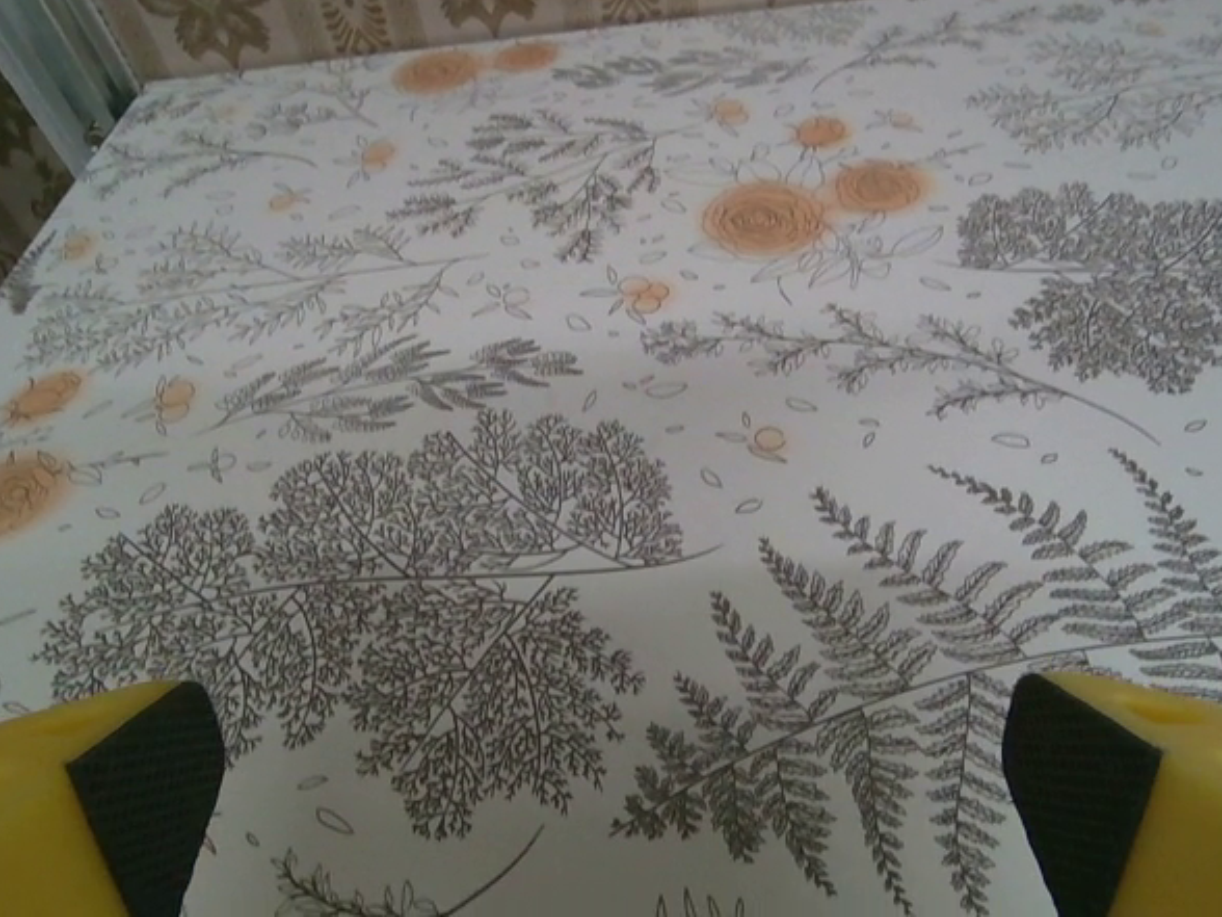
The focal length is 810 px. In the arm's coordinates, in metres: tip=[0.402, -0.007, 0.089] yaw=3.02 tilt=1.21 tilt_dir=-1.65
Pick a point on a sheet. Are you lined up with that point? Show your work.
Sheet: pixel (612, 437)
Spot straight below the gripper: (650, 881)
Offset right in the image: about -0.005 m
Offset up in the image: about 0.105 m
Image right, in the arm's axes = (cos(yaw), sin(yaw)) = (cos(3.02), sin(3.02)) = (-0.993, 0.121)
Image up, in the arm's axes = (-sin(yaw), cos(yaw)) = (-0.121, -0.993)
Move = offset right * image right + offset up * image up = -0.005 * (-0.993, 0.121) + 0.105 * (-0.121, -0.993) = (-0.008, -0.105) m
New position = tip + move = (0.402, -0.007) + (-0.008, -0.105) = (0.394, -0.112) m
Length of the move = sqrt((-0.008)^2 + (-0.105)^2) = 0.105 m
Lined up (within 0.02 m)? 0.105 >= 0.02, so no
